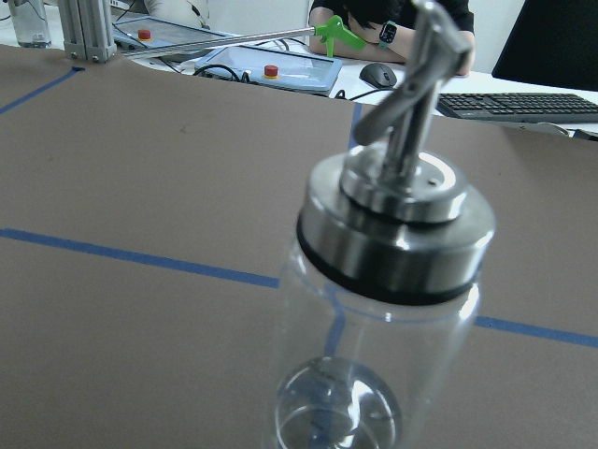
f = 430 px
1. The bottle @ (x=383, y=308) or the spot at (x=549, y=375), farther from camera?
the spot at (x=549, y=375)
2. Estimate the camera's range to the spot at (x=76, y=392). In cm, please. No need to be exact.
23 cm
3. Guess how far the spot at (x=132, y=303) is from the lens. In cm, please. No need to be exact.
29 cm
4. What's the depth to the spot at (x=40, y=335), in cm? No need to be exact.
26 cm
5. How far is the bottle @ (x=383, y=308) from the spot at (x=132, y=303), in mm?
228 mm
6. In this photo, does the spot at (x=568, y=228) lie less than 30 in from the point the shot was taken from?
yes
